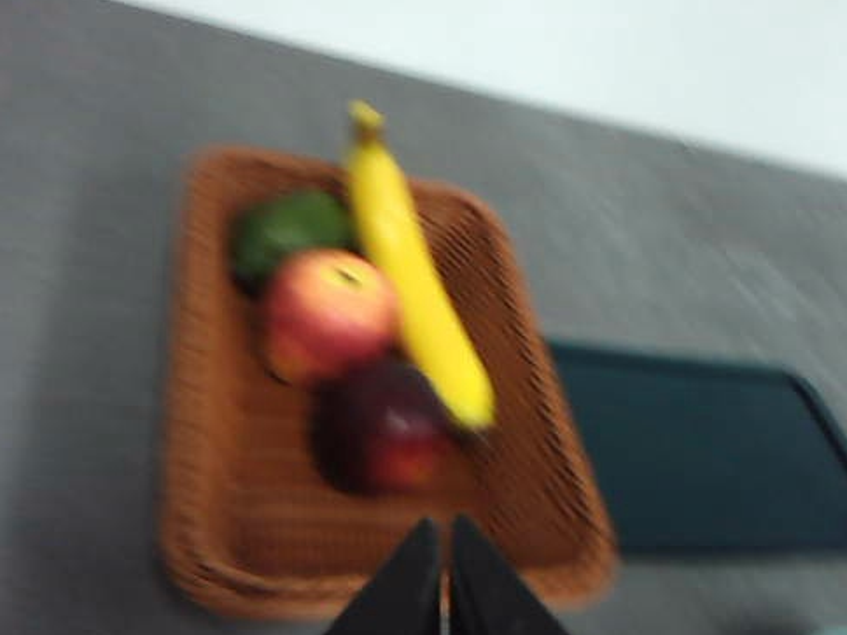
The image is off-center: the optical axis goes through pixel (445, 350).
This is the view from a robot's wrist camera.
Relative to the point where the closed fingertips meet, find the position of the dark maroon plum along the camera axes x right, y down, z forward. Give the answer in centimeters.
(-2.8, 0.5, 23.3)
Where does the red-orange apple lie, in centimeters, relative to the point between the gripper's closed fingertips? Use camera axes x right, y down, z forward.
(-5.9, -4.8, 26.2)
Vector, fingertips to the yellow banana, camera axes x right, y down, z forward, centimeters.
(-1.9, -7.3, 33.0)
